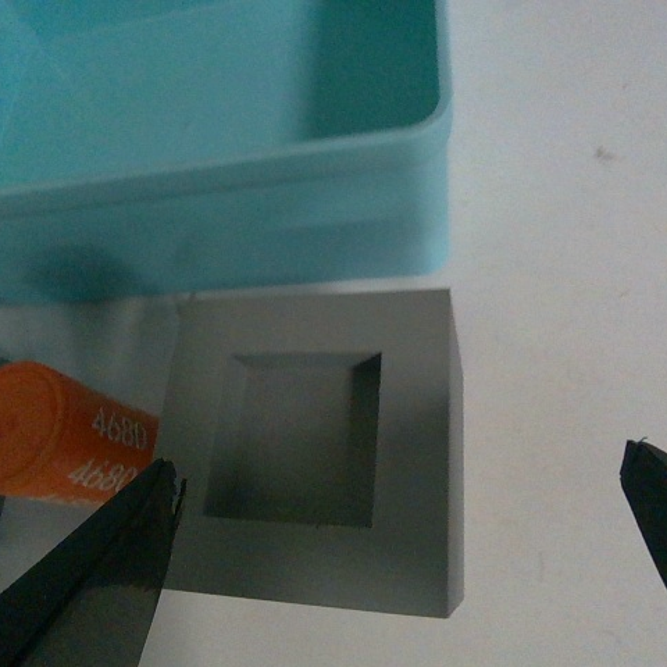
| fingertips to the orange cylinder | 13.9 centimetres. |
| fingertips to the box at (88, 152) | 33.8 centimetres. |
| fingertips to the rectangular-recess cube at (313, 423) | 7.8 centimetres. |
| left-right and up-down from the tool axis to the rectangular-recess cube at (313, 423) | Left: 1.4 centimetres; down: 4.2 centimetres. |
